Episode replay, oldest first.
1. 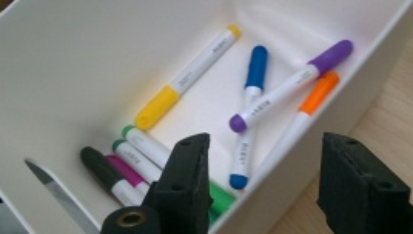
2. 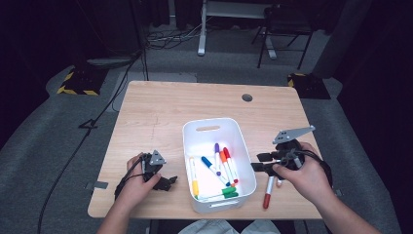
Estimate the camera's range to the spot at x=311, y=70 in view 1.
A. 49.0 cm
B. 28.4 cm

B

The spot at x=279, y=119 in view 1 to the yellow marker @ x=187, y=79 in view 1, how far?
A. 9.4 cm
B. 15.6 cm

A

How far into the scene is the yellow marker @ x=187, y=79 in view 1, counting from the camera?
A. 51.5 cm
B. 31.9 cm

B

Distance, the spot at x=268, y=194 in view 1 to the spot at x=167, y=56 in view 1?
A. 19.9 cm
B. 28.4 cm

A

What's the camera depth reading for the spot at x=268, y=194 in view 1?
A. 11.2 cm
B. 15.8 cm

B

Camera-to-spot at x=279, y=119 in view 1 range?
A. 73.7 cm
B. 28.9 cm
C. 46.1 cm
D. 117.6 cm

B

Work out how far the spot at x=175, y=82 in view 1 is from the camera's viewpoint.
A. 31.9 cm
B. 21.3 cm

A

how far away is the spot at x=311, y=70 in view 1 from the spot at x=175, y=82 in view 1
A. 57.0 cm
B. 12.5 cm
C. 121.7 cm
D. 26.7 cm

B

